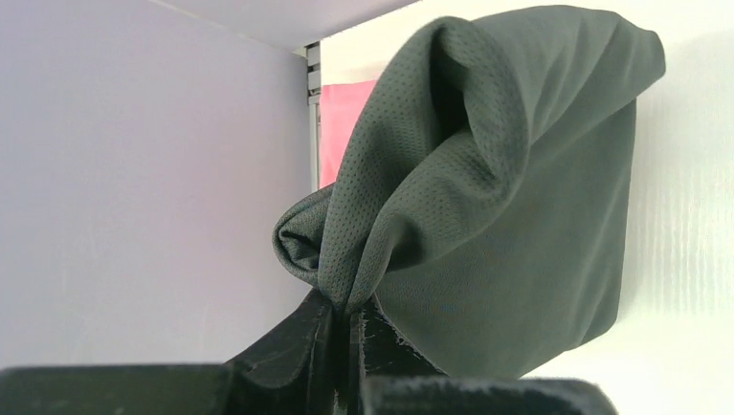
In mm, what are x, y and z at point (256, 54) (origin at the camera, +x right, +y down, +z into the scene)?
(-139, -189, 508)

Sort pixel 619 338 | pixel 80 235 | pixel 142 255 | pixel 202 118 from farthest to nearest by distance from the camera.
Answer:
pixel 202 118 > pixel 142 255 > pixel 80 235 > pixel 619 338

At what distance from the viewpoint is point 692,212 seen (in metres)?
0.263

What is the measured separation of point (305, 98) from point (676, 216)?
406 millimetres

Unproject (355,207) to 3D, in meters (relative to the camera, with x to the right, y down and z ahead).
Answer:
(-0.004, 0.000, 0.120)

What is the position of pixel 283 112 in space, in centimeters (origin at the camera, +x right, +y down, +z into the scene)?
(-11.2, -12.4, 53.5)

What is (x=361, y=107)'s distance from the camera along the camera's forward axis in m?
0.368

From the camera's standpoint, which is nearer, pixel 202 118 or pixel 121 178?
pixel 121 178

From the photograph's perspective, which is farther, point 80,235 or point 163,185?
point 163,185

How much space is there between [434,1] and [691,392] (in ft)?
1.189

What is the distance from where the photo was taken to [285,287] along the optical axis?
53.6 centimetres

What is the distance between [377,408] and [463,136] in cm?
10.0

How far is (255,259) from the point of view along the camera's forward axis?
501 mm

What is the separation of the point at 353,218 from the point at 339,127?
0.273 m

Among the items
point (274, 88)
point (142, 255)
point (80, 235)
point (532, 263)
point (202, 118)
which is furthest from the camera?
point (274, 88)

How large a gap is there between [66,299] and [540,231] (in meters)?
0.383

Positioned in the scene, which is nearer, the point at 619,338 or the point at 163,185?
the point at 619,338

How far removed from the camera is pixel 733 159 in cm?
25.0

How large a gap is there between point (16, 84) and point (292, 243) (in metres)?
0.341

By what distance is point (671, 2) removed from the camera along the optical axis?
10.49 inches

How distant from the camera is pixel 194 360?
0.438m

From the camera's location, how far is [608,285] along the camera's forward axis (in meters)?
0.266

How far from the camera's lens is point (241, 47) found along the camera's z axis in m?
0.490
